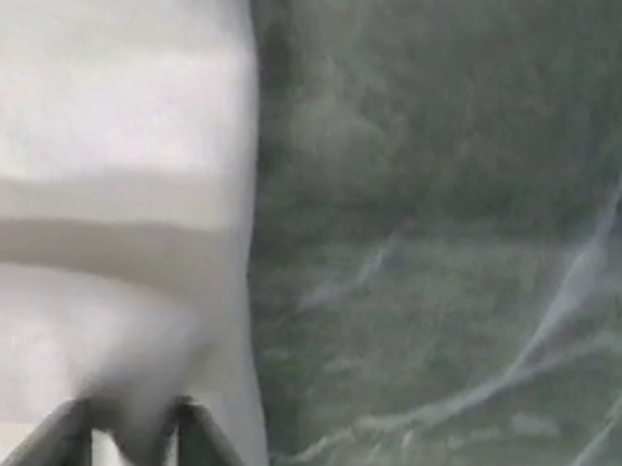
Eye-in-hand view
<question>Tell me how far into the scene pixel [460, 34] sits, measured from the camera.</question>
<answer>14.8 centimetres</answer>
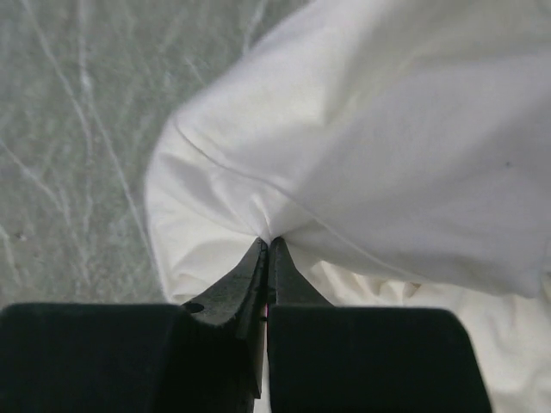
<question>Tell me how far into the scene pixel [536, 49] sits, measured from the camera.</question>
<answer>15.8 centimetres</answer>
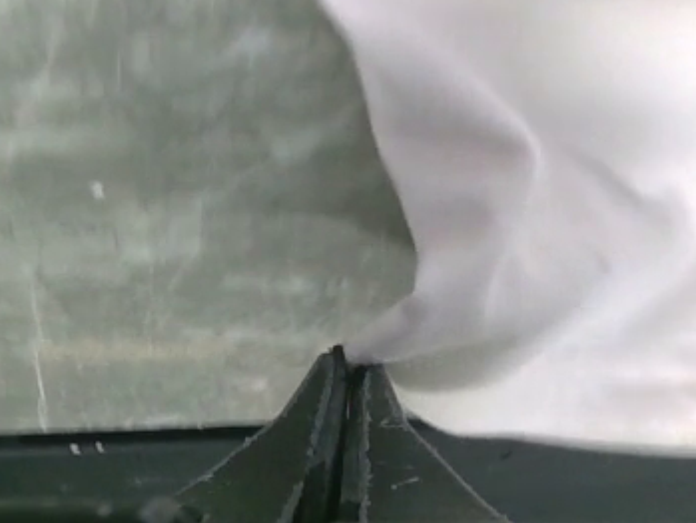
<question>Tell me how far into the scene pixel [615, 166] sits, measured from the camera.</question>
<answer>17.2 centimetres</answer>
